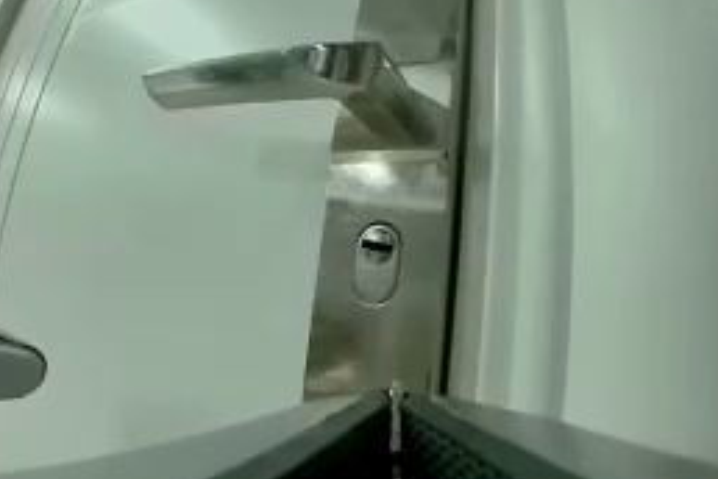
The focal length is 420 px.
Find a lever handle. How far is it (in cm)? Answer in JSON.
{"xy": [352, 73], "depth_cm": 16.9}
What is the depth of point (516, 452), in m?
0.074
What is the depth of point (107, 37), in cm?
38.1
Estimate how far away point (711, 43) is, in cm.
13.1
